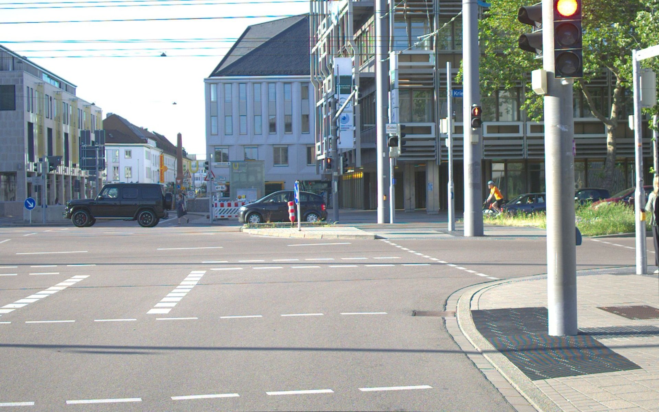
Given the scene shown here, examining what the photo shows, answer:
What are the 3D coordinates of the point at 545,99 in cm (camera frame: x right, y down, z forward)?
(1358, -630, 7308)

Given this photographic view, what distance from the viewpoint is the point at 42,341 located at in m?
11.4

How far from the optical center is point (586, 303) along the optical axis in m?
14.3

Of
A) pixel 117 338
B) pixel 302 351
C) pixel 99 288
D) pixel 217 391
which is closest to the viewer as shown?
pixel 217 391

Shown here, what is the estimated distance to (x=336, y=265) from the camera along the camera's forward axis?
2122 centimetres

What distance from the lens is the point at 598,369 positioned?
9.30m

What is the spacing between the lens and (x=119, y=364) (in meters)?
9.90

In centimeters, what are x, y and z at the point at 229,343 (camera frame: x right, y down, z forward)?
(-92, 134, 1114)

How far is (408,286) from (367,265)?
4103 millimetres

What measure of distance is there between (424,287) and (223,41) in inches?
724

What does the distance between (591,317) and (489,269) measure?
7.46 m

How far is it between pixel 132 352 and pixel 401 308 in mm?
4536

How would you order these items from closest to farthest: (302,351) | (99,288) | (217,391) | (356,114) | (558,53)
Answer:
(217,391), (302,351), (99,288), (558,53), (356,114)

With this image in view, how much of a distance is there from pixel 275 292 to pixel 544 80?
52279 mm

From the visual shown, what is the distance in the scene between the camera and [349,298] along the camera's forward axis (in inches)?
603

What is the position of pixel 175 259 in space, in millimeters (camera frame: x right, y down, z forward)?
(-2968, 1126, 23076)

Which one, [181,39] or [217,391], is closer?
[217,391]

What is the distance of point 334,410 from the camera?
311 inches

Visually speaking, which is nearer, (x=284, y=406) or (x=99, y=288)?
(x=284, y=406)

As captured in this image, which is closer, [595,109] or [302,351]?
[302,351]

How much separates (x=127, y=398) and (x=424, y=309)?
6297 mm

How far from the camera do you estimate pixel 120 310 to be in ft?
45.7

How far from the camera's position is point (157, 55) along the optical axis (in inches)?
1455
